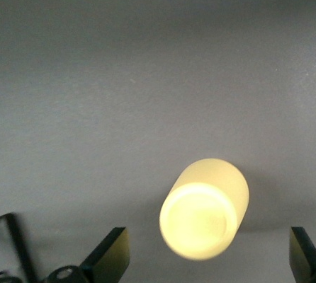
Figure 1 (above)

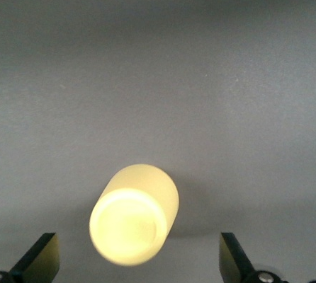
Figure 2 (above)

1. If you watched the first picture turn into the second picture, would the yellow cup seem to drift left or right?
left
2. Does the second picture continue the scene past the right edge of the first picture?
yes
